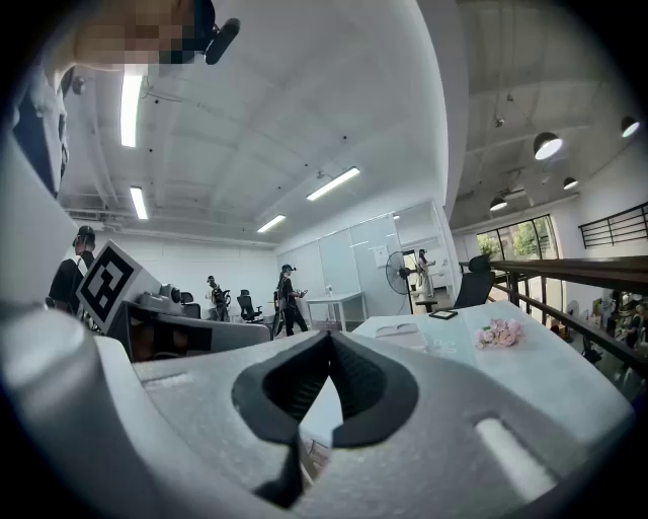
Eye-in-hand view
Q: Assess if the surface at (404, 133) is at a larger distance from the camera than the surface at (246, 305).
[A] Yes
[B] No
A: B
Q: the surface at (327, 133) vs the surface at (439, 279), which is further away
[A] the surface at (439, 279)
[B] the surface at (327, 133)
A: A
Q: Which one is closer up, the surface at (394, 258) or the surface at (320, 133)?
[A] the surface at (394, 258)
[B] the surface at (320, 133)
A: B
Q: Can you tell how far the surface at (363, 266) is from the camera?
[A] 8.95 meters
[B] 3.87 meters
[C] 2.55 meters
[D] 5.89 meters
A: B
Q: In the actual world, the surface at (246, 305) is how far from the surface at (439, 279)?
[A] 6.68 meters
[B] 0.75 meters
[C] 1.56 meters
[D] 3.23 meters
A: A
Q: how far away is the surface at (320, 133) from the surface at (394, 258)
[A] 0.34 meters
[B] 0.72 meters
[C] 1.49 meters
[D] 3.09 meters
A: D
